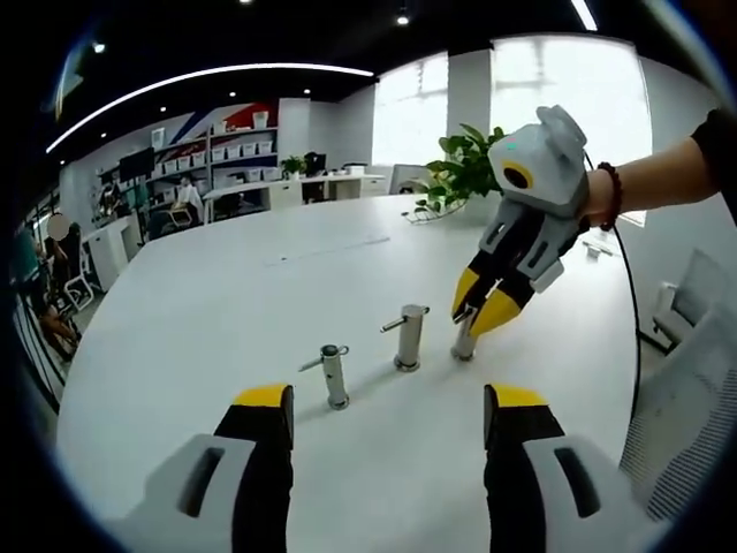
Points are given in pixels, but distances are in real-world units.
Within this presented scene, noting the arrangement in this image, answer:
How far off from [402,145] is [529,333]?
3.91 meters

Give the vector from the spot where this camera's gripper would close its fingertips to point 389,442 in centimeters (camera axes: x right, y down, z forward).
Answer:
(0.1, 6.4, 4.2)

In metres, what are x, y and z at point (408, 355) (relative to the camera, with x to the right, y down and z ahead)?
(0.022, 0.068, 0.220)

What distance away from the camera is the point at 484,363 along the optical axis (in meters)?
0.23

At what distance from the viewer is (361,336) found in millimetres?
270

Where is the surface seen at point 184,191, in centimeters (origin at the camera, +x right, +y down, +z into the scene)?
(-311.2, -140.3, 268.3)

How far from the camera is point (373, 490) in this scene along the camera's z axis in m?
0.12

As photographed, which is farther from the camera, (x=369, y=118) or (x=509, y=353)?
(x=369, y=118)

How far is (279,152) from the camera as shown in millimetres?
4292

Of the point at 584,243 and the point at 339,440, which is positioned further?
the point at 584,243

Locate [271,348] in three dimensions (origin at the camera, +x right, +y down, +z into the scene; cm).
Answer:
(-12.4, 7.3, 24.2)

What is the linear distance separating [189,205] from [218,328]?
155.34 inches

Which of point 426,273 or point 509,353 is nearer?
point 509,353

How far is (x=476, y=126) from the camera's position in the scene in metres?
2.24

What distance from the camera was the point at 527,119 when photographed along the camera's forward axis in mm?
1786

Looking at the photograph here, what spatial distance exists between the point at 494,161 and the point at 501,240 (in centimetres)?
7.0

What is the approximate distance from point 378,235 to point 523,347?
17.58 inches

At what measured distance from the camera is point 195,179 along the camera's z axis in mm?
3390

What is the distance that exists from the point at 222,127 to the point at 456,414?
5591mm

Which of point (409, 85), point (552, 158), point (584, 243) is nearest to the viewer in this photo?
point (552, 158)

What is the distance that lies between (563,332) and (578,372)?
0.268 ft

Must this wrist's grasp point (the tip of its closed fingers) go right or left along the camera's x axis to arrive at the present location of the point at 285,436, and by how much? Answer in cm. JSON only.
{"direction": "left", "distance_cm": 4.1}

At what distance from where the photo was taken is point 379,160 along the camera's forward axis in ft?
13.17

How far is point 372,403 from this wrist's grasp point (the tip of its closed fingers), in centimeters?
9.0

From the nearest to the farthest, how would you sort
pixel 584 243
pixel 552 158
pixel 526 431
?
pixel 526 431 < pixel 552 158 < pixel 584 243

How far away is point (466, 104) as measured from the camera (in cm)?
222.6

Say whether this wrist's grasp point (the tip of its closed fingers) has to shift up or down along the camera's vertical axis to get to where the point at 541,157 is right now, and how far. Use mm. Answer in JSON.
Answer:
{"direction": "up", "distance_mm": 143}
